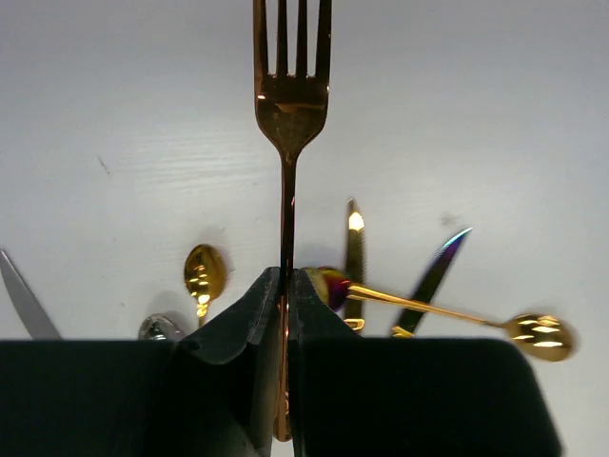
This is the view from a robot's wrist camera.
How far is pixel (383, 290) from me, looking through this camera? In mm, please. No need to be exact.
roughly 325mm
What is the distance between the camera and pixel (54, 157)? In mm, please. No need to be exact.
roughly 297mm
Check: pixel (421, 223) nearer than 200mm to camera? Yes or no?
no
Tell me the distance from the viewpoint to pixel (310, 252). In mm, please. No need to be exact.
roughly 318mm
what depth is pixel (250, 266) at
In mm, please. No need to be exact.
roughly 315mm
What's the spatial distance between pixel (383, 290) and pixel (310, 252)? In mm, please. No need to be exact.
roughly 73mm
